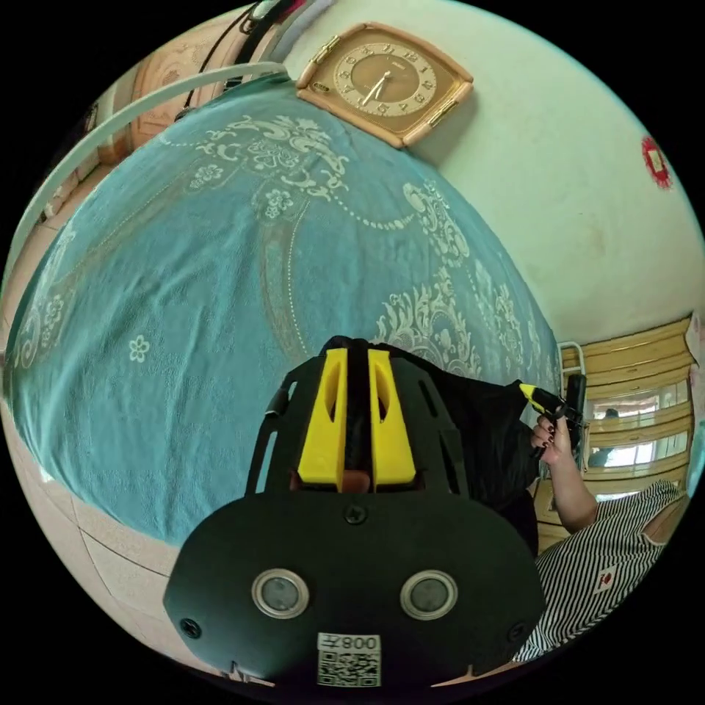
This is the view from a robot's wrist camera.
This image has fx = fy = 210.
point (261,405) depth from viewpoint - 18.9 centimetres
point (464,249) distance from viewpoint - 47.4 centimetres
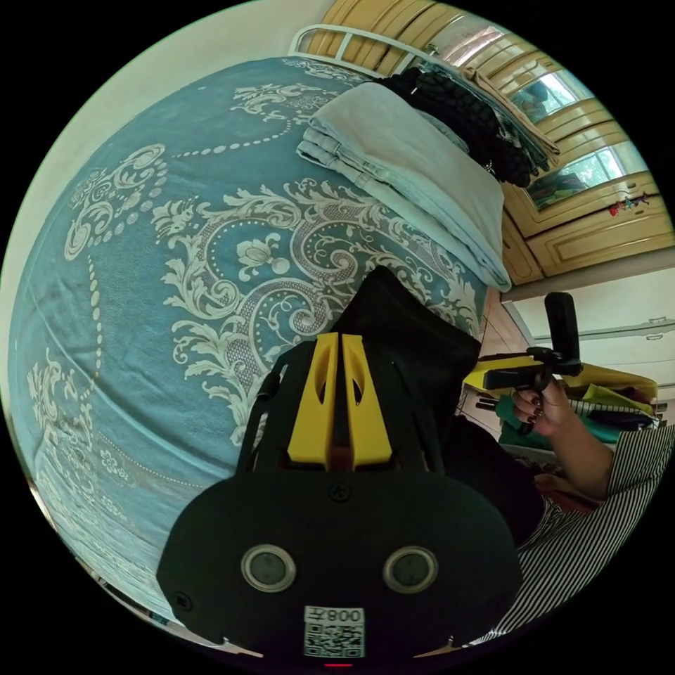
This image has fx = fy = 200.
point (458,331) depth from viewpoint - 23.5 centimetres
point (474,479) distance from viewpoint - 21.6 centimetres
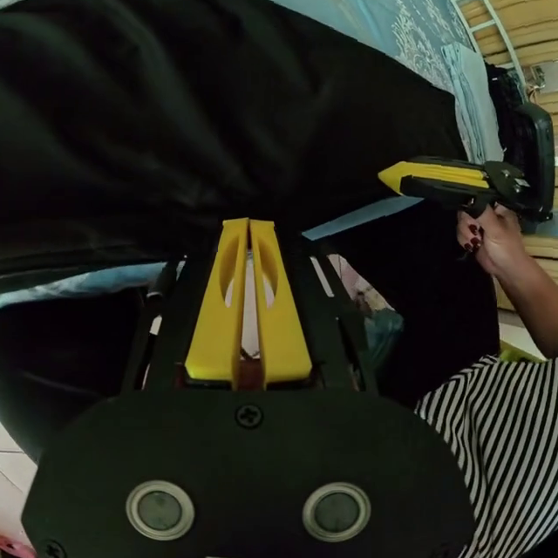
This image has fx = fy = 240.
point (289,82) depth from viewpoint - 19.6 centimetres
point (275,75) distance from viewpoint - 18.8 centimetres
